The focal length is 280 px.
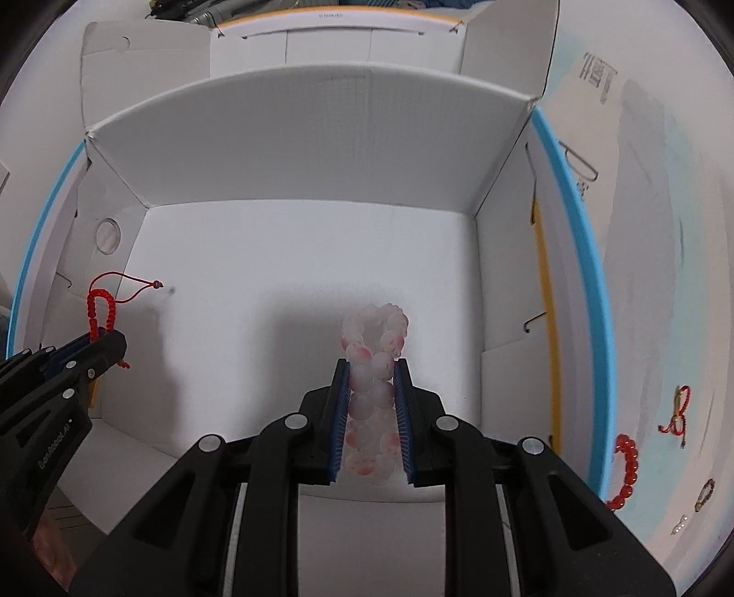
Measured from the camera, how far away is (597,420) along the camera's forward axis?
6.8 cm

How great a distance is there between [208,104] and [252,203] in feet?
0.338

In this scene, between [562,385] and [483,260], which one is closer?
[562,385]

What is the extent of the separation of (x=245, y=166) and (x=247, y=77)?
0.080m

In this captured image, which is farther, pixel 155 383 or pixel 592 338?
pixel 155 383

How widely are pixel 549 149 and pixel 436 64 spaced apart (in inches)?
10.67

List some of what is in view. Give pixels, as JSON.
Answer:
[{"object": "pale pink-and-white bead bracelet", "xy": [374, 340]}, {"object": "small dark bracelet", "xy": [704, 494]}, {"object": "red bead bracelet", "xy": [631, 475]}]

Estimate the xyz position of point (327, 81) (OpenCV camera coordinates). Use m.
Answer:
(-0.026, -0.118, 0.118)

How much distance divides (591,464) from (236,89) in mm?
245

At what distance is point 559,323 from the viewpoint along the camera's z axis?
10.1cm

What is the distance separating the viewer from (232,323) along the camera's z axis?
0.187 metres

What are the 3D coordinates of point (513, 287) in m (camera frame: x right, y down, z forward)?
(0.080, -0.007, 0.150)

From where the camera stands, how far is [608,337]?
2.86 inches

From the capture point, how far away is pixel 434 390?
0.177 m

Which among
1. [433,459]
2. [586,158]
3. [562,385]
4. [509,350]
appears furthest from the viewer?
[586,158]

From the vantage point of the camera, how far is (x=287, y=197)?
21.8 centimetres

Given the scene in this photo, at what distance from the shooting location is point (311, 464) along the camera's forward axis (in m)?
0.063

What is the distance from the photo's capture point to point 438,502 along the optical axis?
0.155m
